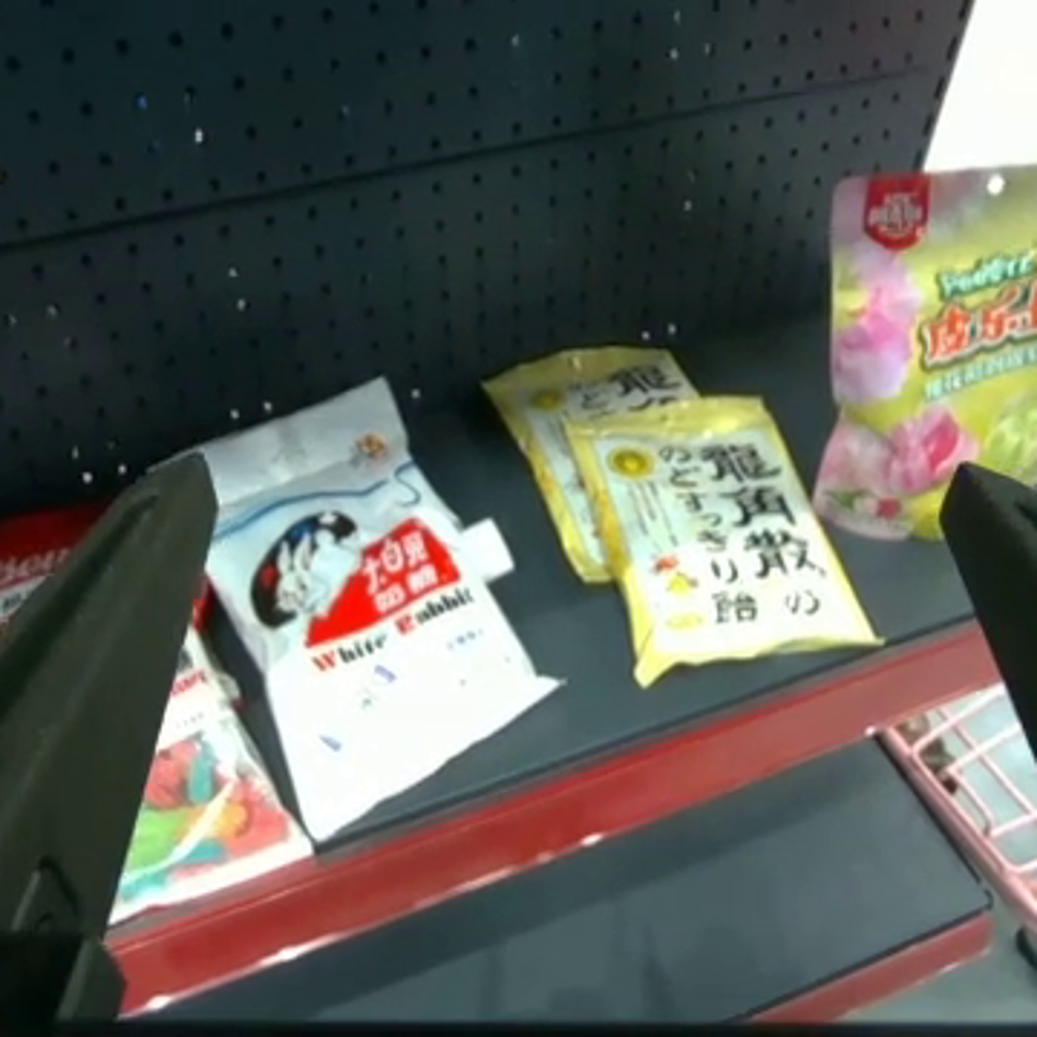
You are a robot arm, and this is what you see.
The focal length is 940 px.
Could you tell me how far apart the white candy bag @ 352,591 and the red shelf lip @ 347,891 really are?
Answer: That's roughly 14.2 cm.
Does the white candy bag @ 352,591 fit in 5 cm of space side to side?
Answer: No.
